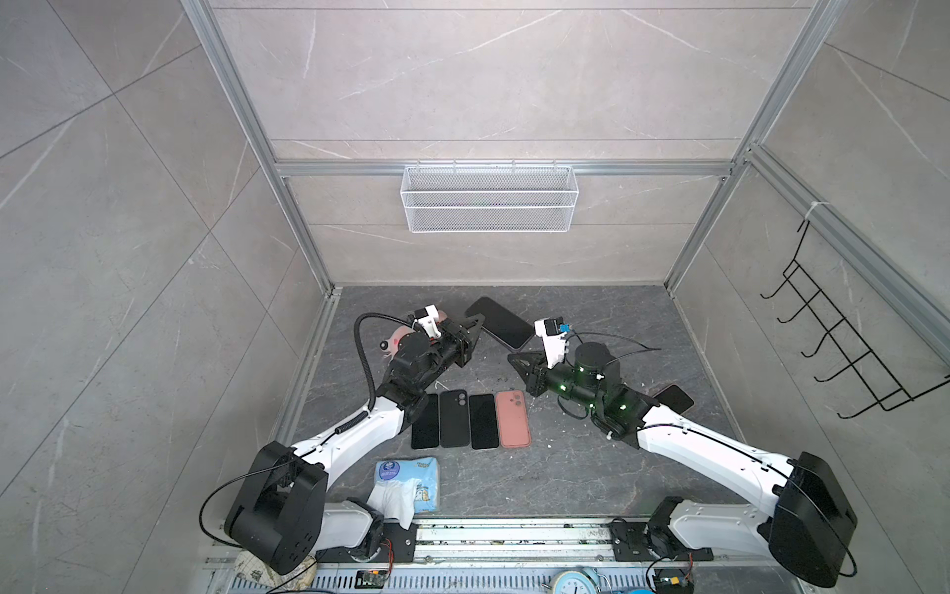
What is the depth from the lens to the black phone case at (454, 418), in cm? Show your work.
Edge pixels: (454, 390), (454, 447)
Actual size ≈ 15.0 cm
Apparent size = 447 − 390 = 57 px
Focal length ≈ 360 px
Distance from the camera = focal length × actual size ÷ apparent size = 360 × 15.0 ÷ 57 = 94.7 cm
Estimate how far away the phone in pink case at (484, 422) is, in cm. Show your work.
Edge pixels: (484, 394), (484, 449)
Actual size ≈ 14.0 cm
Apparent size = 449 − 394 = 55 px
Distance from the camera = focal length × actual size ÷ apparent size = 360 × 14.0 ÷ 55 = 91.6 cm
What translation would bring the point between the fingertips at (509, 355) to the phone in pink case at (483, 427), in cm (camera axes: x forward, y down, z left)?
16.0, 20.0, 5.5
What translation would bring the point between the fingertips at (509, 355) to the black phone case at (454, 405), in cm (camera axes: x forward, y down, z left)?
19.9, 15.3, 13.2
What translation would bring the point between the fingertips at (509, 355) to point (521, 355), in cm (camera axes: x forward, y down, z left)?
-3.5, -0.4, -2.0
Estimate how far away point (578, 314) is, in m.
1.16
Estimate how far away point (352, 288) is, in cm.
122.3
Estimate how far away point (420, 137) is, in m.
0.89
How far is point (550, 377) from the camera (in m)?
0.67
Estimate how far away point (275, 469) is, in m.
0.46
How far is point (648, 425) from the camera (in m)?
0.55
